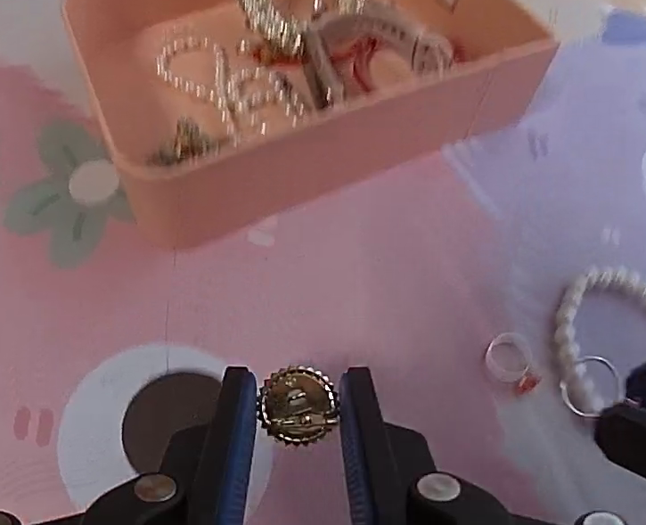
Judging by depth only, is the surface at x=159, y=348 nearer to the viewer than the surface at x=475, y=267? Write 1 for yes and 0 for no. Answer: 1
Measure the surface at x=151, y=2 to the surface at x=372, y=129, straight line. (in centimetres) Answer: 13.4 centimetres.
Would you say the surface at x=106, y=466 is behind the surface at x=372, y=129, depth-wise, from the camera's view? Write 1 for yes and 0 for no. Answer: 0
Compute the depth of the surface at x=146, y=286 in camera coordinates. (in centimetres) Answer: 18.5 centimetres.
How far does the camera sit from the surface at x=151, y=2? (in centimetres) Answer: 23.2 centimetres.
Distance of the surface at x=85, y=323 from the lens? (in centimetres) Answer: 17.6 centimetres.
